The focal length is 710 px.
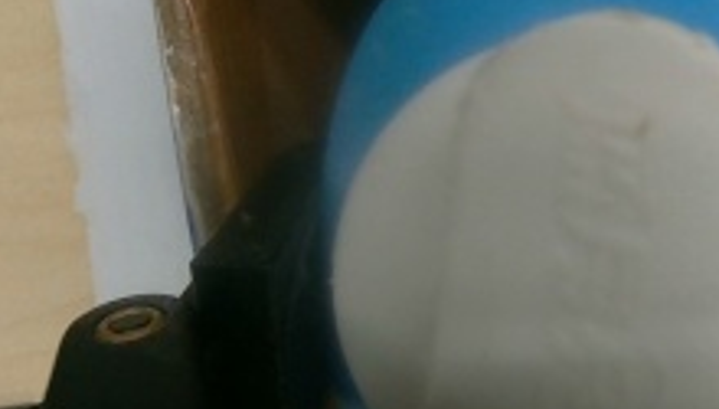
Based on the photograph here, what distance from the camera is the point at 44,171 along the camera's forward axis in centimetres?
31.8

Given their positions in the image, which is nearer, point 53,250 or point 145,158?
point 145,158

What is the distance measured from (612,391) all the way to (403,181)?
0.026 metres

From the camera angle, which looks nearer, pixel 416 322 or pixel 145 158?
pixel 416 322

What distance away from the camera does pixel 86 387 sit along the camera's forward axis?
69 millimetres

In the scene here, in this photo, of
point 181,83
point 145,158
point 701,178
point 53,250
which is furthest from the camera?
point 53,250

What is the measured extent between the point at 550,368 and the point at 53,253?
11.57 inches

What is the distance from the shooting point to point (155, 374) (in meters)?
0.070

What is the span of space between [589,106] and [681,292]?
1.8 centimetres

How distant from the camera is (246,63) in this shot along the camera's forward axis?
0.114m

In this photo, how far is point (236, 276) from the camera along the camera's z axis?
75 mm

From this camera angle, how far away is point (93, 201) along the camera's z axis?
0.304 metres

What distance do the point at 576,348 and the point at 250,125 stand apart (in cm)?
5.3

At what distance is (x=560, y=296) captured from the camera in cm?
6.1

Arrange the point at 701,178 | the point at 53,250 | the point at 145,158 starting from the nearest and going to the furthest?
1. the point at 701,178
2. the point at 145,158
3. the point at 53,250

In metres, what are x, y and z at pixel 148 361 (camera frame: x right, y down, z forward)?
(-0.019, 0.015, 0.071)

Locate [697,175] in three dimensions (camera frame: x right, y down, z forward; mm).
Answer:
(30, -3, 59)

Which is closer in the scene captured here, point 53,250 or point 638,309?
point 638,309

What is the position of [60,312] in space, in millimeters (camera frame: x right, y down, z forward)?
(-122, 44, 320)

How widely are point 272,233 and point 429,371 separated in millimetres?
25

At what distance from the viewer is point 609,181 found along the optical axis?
0.196ft

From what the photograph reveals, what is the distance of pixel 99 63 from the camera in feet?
0.974

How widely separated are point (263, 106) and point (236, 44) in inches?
0.79
